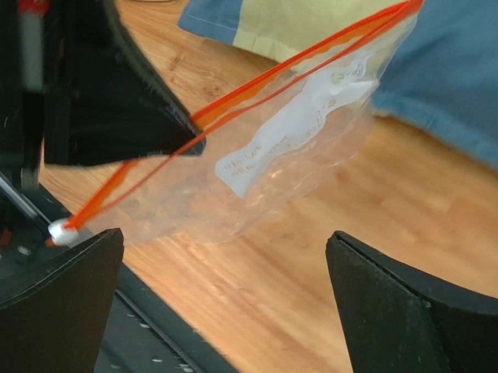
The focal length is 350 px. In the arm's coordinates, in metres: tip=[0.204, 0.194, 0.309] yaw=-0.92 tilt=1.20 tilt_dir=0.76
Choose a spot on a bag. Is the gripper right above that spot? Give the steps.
Bag: at (287, 126)
Spot straight below the gripper: (296, 281)
Gap right in the image ≈ 0.026 m (measured parallel to the ground, though from here the point appears left of the landing spot)
Gap up in the image ≈ 0.071 m
Image right, in the arm's axes = (cos(yaw), sin(yaw)) = (cos(-0.92), sin(-0.92)) = (0.606, -0.796)
Image up, in the arm's axes = (-sin(yaw), cos(yaw)) = (0.796, 0.606)
Move = gap right · image right + gap up · image up = 0.026 · (0.606, -0.796) + 0.071 · (0.796, 0.606) = (0.072, 0.022) m
Goal = tip + move = (0.204, 0.194) + (0.072, 0.022) = (0.276, 0.216) m
Distance to move = √(0.072² + 0.022²) = 0.075 m
Lined up (within 0.02 m)? 0.075 ≥ 0.02, so no
